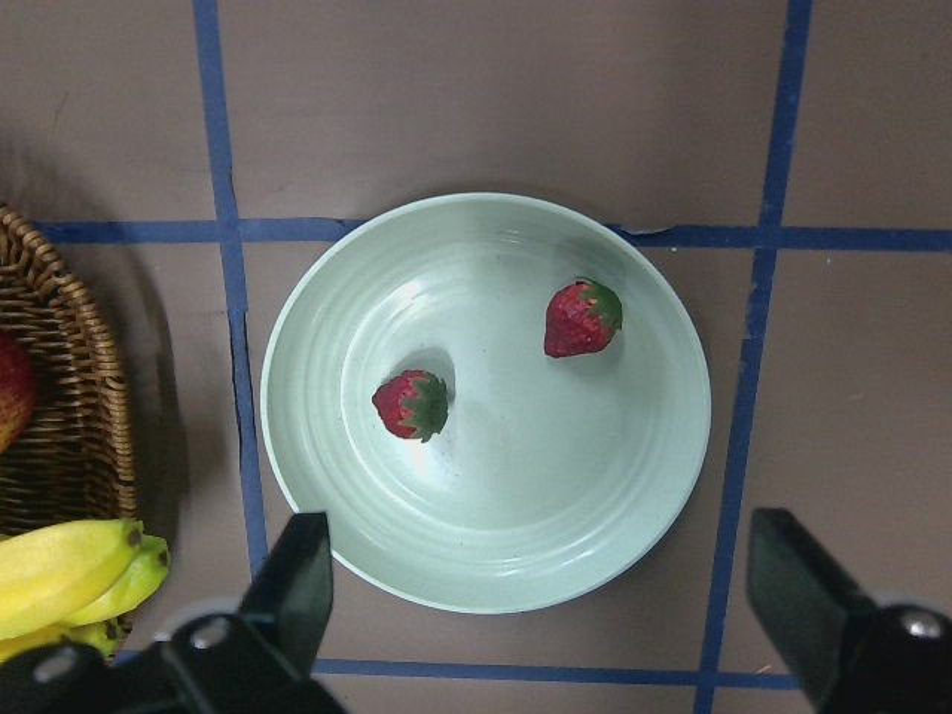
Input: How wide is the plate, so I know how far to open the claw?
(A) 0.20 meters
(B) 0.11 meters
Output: A
